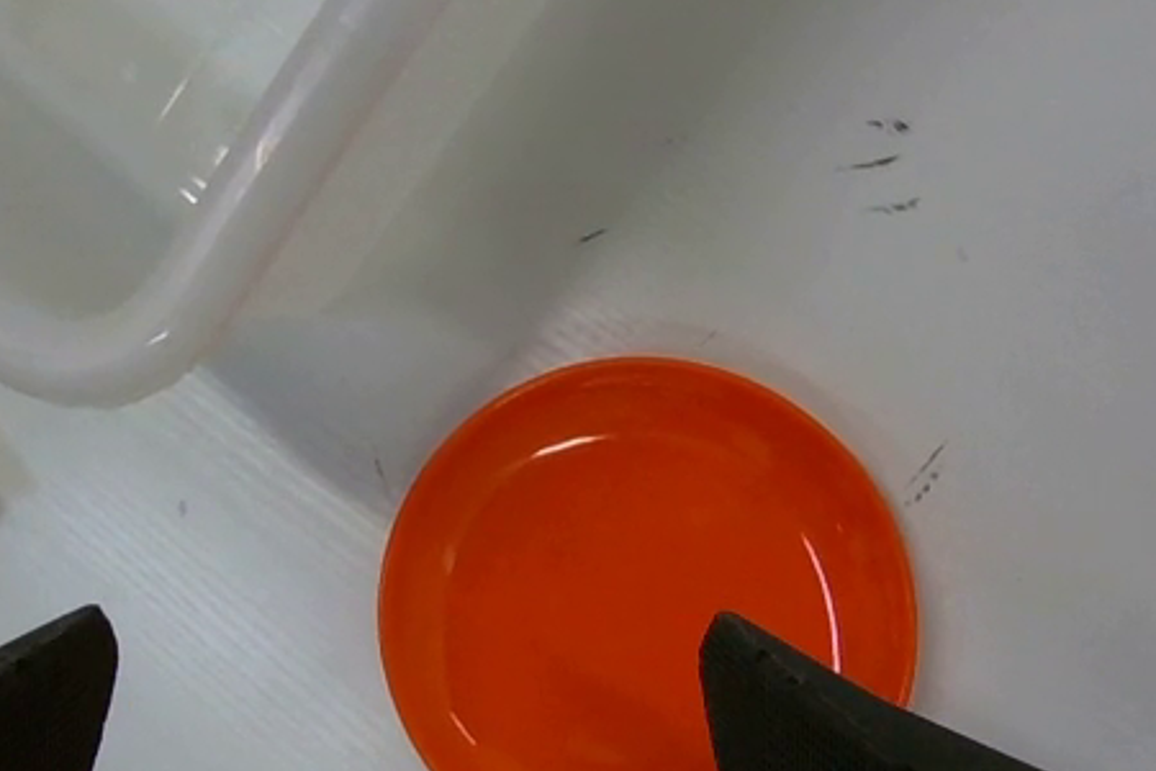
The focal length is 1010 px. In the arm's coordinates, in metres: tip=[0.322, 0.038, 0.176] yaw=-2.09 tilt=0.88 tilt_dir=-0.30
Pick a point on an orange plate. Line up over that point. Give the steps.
Orange plate: pixel (635, 497)
Where the gripper would land: (563, 561)
Gap right in the picture ≈ 0.021 m
Gap up in the picture ≈ 0.019 m
Picture right, in the arm's axes = (cos(yaw), sin(yaw)) = (cos(-2.09), sin(-2.09)) = (-0.496, -0.868)
Picture up, in the arm's axes = (-sin(yaw), cos(yaw)) = (0.868, -0.496)
Move = gap right * picture right + gap up * picture up = 0.021 * (-0.496, -0.868) + 0.019 * (0.868, -0.496) = (0.006, -0.028) m
Target = tip + move = (0.322, 0.038) + (0.006, -0.028) = (0.328, 0.010) m
Distance to move = sqrt(0.006^2 + (-0.028)^2) = 0.029 m
Lined up to begin with (within 0.02 m)? 0.029 >= 0.02, so no
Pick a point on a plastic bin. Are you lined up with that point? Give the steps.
Plastic bin: pixel (65, 111)
Where the gripper would land: (563, 561)
Gap right in the picture ≈ -0.173 m
Gap up in the picture ≈ 0.152 m
Picture right, in the arm's axes = (cos(yaw), sin(yaw)) = (cos(-2.09), sin(-2.09)) = (-0.496, -0.868)
Picture up, in the arm's axes = (-sin(yaw), cos(yaw)) = (0.868, -0.496)
Move = gap right * picture right + gap up * picture up = -0.173 * (-0.496, -0.868) + 0.152 * (0.868, -0.496) = (0.218, 0.075) m
Target = tip + move = (0.322, 0.038) + (0.218, 0.075) = (0.540, 0.113) m
Distance to move = sqrt(0.218^2 + 0.075^2) = 0.231 m
Lined up (within 0.02 m)? 0.231 >= 0.02, so no
